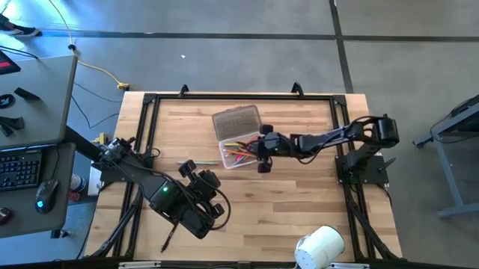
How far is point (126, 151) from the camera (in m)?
0.609
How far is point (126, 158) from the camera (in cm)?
58.4
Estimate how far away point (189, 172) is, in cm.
67.7
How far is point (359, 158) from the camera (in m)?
0.860
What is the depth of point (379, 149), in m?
0.768
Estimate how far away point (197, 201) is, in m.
0.618
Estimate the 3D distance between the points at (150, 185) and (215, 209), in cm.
19.9
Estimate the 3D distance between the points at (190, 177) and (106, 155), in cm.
22.3
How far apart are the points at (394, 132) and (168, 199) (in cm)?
62.8
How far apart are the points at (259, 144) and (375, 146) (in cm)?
36.6
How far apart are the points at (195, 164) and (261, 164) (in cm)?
30.7
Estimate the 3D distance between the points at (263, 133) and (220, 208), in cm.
36.3
